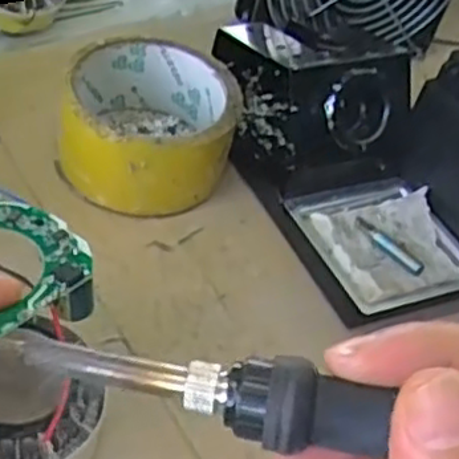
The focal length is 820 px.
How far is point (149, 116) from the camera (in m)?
0.38
